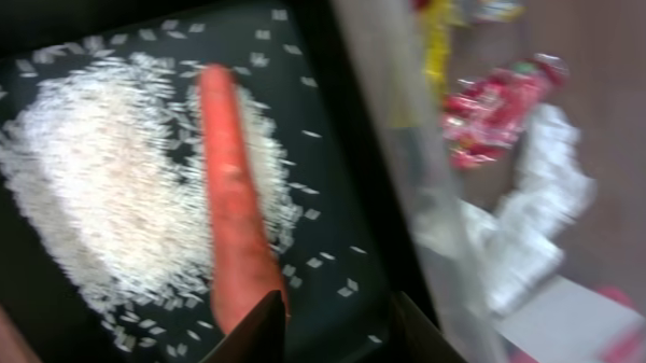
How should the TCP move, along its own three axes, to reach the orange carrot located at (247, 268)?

left: 4.7 centimeters, then down: 4.7 centimeters, then forward: 7.2 centimeters

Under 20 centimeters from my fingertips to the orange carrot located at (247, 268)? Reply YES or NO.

YES

